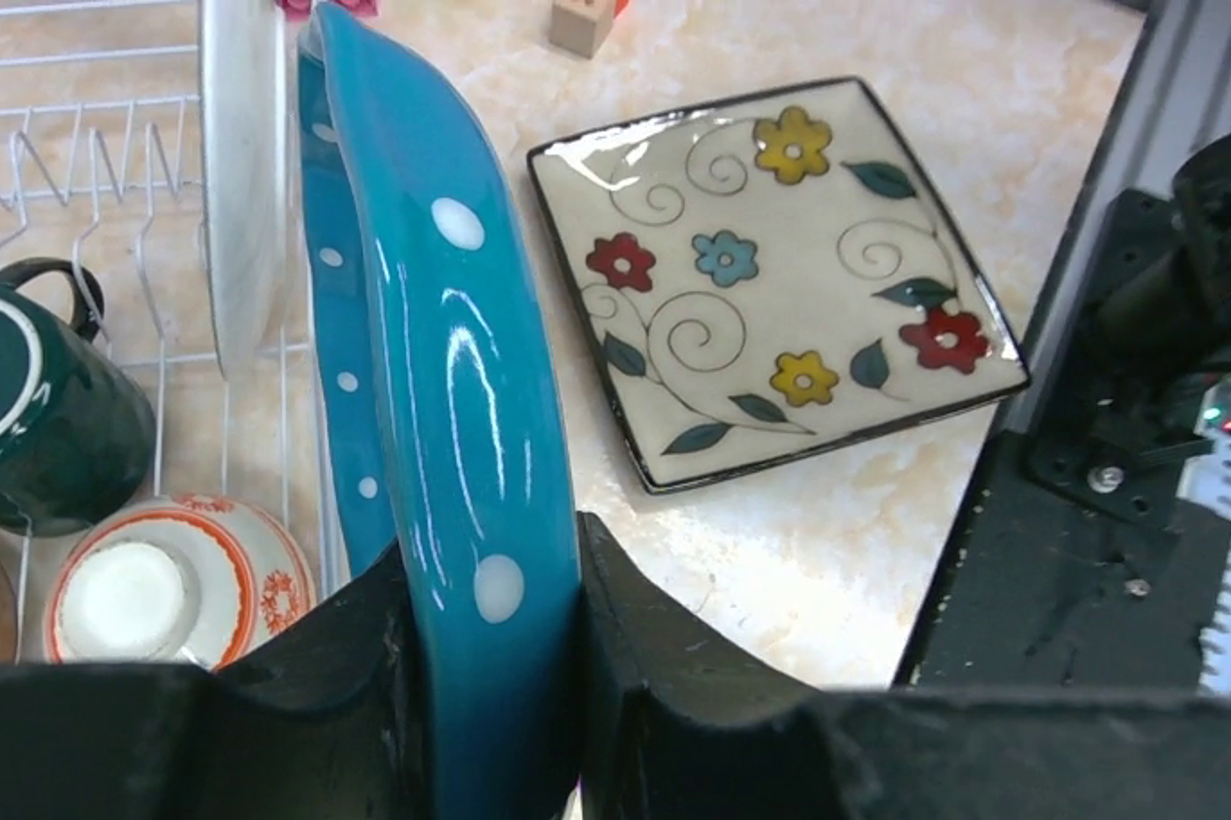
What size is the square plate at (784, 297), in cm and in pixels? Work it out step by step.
Physical size ≈ 21.1 cm
Edges: (590, 326), (952, 217)
Size in pixels = √((952 - 590)² + (326 - 217)²) = 378 px
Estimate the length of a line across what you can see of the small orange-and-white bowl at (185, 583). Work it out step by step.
Physical size ≈ 9.5 cm
Edges: (61, 574), (314, 586)
Size in pixels = √((314 - 61)² + (586 - 574)²) = 253 px
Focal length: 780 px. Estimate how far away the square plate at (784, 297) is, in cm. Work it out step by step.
Distance from the camera = focal length · physical size / size in pixels = 780 · 21.1 / 378 = 43.5 cm
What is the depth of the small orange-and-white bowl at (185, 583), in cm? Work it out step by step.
Distance from the camera = focal length · physical size / size in pixels = 780 · 9.5 / 253 = 29.3 cm
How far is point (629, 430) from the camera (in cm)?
38.1
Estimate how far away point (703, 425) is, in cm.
38.8
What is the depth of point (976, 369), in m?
0.40
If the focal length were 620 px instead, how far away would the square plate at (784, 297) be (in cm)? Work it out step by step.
Distance from the camera = focal length · physical size / size in pixels = 620 · 21.1 / 378 = 34.6 cm
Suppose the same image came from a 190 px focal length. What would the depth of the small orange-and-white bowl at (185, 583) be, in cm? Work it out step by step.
Distance from the camera = focal length · physical size / size in pixels = 190 · 9.5 / 253 = 7.1 cm
